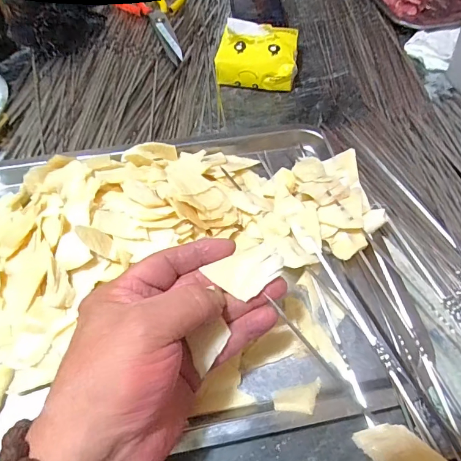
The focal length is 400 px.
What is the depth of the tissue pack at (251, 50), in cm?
48.4
